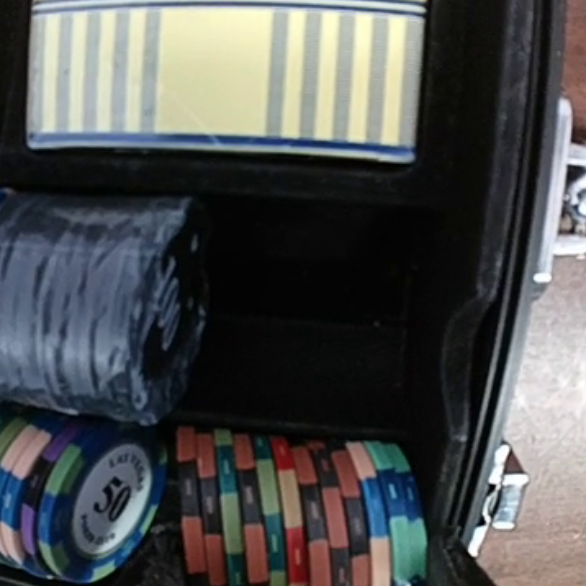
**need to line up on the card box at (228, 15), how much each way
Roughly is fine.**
Left 1 cm, then up 9 cm.

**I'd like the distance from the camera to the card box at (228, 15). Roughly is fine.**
Roughly 8 cm.

